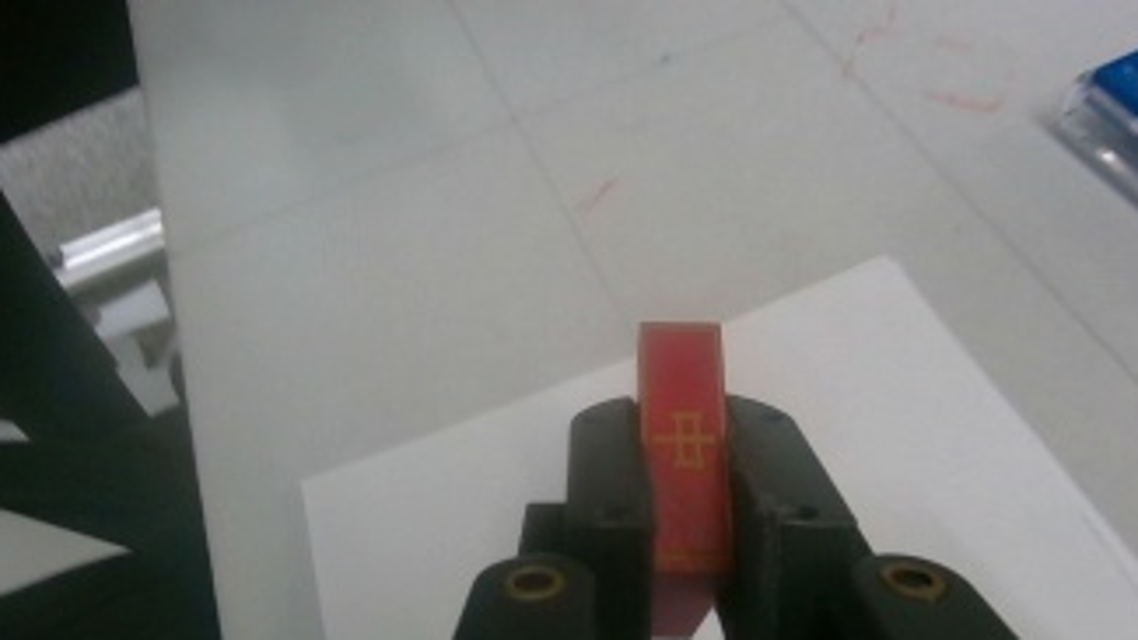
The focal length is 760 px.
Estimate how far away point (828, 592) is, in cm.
7.5
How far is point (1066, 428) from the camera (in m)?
0.159
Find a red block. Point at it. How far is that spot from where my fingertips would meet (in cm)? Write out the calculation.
Where the fingertips would meet: at (668, 463), depth ≈ 11.2 cm
Red block: at (684, 403), depth ≈ 9.8 cm
Forward = object depth - fingertip depth = 9.8 - 11.2 = -1.4 cm
Right of the fingertips ≈ 0.1 cm
Down from the fingertips ≈ -0.8 cm
Total distance = √(forward² + right² + down²) = √((-1.4)² + 0.1² + (-0.8)²) = 1.6 cm
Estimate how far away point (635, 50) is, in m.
0.231
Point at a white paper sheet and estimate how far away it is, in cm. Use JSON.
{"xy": [961, 494], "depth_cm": 15.4}
